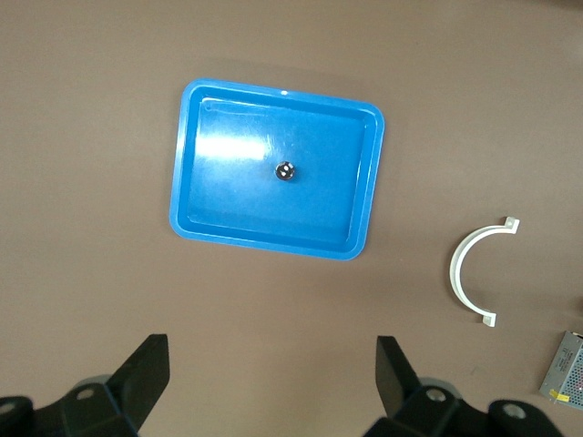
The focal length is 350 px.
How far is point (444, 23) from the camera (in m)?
0.59
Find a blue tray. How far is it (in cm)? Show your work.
Position in the image: (182, 182)
Edge pixels: (176, 155), (375, 184)
Size in pixels = √((375 − 176)² + (184 − 155)²) = 201 px
Actual size ≈ 33.7 cm
Depth = focal length × actual size ÷ size in pixels = 350 × 33.7 ÷ 201 = 58.7 cm
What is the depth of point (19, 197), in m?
0.61
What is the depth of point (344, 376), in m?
0.66
